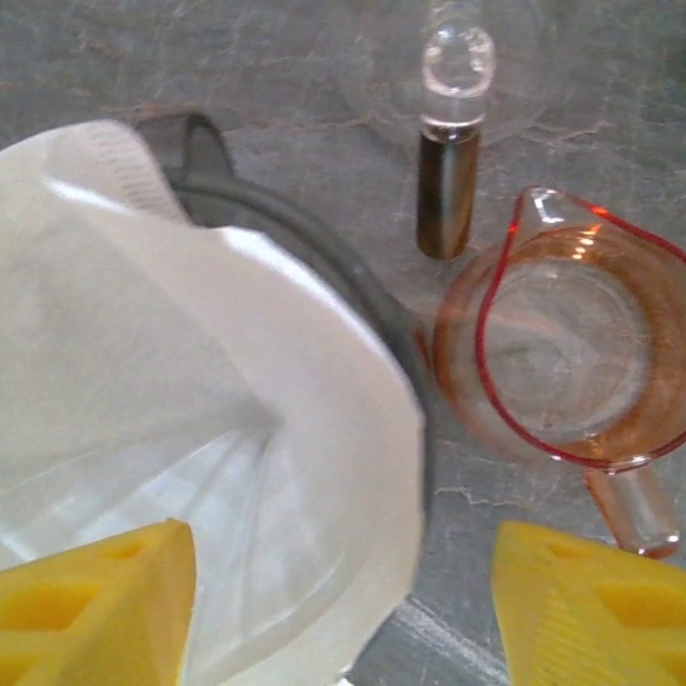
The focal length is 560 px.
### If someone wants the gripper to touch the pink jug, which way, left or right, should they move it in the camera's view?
right

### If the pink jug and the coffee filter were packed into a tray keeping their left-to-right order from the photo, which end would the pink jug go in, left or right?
right

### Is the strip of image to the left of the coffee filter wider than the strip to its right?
no

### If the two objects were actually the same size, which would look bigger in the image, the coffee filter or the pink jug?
the coffee filter

